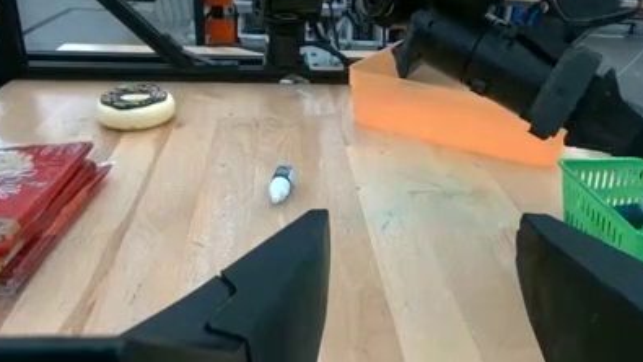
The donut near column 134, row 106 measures 8 cm across.
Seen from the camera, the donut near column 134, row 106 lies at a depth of 59 cm.
